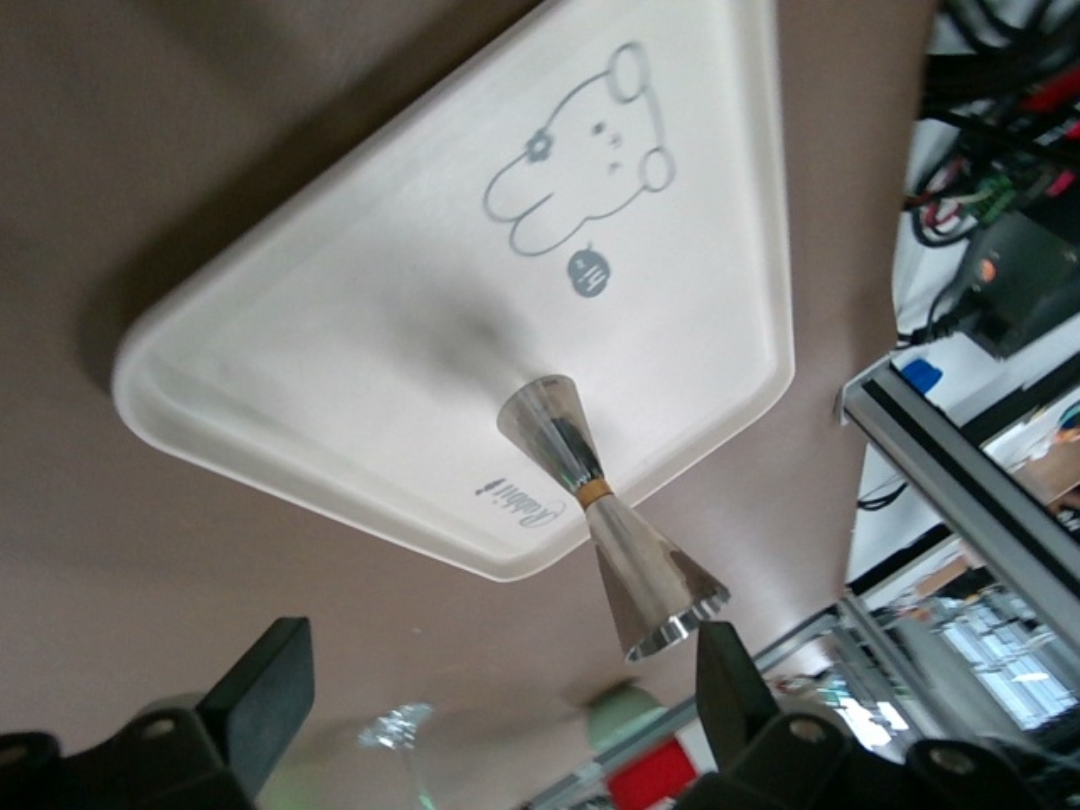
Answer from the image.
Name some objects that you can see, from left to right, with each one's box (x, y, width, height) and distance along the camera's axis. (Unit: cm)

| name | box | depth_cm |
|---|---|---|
| white plastic tray | [113, 0, 680, 580] | 22.3 |
| clear glass | [358, 702, 79, 108] | 57.9 |
| silver metal jigger | [498, 376, 231, 286] | 23.1 |

